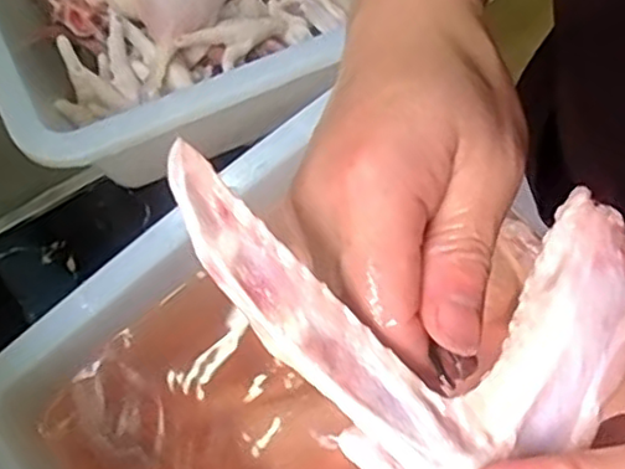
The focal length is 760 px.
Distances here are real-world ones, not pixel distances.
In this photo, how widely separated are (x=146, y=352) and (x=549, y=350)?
358mm

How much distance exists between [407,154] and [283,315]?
0.189 ft

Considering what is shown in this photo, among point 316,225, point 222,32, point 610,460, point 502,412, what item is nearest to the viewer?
point 610,460

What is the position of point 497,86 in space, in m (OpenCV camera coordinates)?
(0.058, -0.046, 0.234)

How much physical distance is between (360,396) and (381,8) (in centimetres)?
13.2

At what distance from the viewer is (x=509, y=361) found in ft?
0.680

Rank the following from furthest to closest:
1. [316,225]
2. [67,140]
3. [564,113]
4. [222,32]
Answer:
[222,32] > [67,140] > [564,113] > [316,225]

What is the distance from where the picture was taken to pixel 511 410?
20.2cm

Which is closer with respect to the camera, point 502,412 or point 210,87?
point 502,412

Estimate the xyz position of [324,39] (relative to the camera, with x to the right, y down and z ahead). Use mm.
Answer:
(9, -139, 546)

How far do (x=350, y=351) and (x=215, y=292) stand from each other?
345mm

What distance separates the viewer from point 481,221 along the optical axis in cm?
21.9

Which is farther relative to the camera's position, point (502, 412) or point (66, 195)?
point (66, 195)

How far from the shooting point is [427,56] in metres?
0.232

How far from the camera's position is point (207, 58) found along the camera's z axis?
0.646m

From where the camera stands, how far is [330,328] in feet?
0.646

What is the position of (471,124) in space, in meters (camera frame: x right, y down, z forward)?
(0.046, -0.032, 0.217)

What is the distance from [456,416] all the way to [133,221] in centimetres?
51.2

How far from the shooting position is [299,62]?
1.771ft

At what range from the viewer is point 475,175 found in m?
0.221

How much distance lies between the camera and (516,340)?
0.209 m

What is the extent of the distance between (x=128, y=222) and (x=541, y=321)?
51.4 centimetres

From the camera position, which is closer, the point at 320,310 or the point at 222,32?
the point at 320,310
